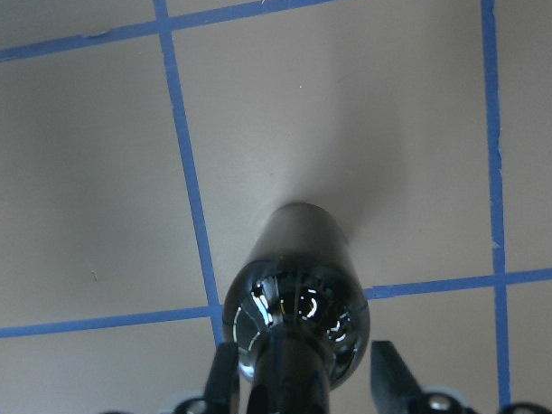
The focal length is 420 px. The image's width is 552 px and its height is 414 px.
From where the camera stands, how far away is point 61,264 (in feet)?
1.217

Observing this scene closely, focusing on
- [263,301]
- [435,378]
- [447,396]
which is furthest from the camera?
[435,378]

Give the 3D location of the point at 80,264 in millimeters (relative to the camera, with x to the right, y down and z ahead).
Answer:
(-173, 51, 369)

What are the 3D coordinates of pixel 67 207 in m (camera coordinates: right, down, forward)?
(-0.180, 0.000, 0.360)

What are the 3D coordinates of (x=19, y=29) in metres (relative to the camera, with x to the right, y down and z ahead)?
(-0.206, -0.142, 0.333)

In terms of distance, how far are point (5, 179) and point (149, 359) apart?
7.98 inches

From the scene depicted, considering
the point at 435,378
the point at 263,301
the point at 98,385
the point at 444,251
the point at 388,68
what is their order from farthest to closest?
the point at 98,385, the point at 435,378, the point at 444,251, the point at 388,68, the point at 263,301

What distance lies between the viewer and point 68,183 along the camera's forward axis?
356mm

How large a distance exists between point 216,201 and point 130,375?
0.187 meters

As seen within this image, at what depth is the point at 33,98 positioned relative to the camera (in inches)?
13.52

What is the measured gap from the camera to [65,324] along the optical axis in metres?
0.383

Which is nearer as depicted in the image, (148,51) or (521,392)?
(148,51)

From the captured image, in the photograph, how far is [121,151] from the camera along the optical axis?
1.136 feet

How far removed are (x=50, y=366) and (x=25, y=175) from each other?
7.13 inches

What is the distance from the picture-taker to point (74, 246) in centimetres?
36.6

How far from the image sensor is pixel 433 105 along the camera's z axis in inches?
12.59

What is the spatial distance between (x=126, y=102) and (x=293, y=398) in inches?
11.21

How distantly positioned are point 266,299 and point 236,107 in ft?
0.633

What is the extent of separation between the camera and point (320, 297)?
0.182 metres

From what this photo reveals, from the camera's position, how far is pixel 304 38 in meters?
0.318

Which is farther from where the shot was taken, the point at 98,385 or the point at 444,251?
the point at 98,385

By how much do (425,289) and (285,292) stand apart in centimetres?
20.8

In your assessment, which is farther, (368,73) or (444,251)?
(444,251)
